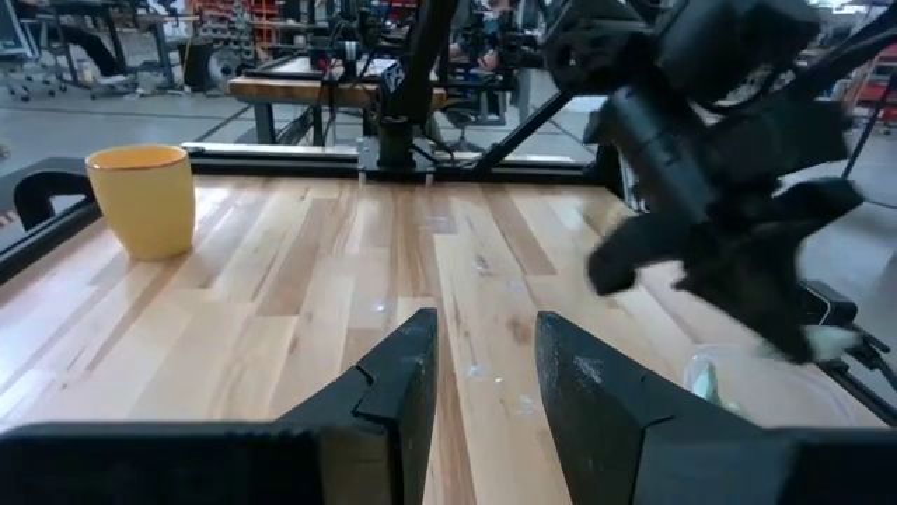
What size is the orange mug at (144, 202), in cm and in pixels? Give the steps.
Physical size ≈ 12.1 cm
Opposite edges: (134, 146), (155, 259)
Apparent size = √((155 − 134)² + (259 − 146)²) = 115 px
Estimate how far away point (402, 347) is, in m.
0.085
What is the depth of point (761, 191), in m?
0.268
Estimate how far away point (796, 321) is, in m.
0.256
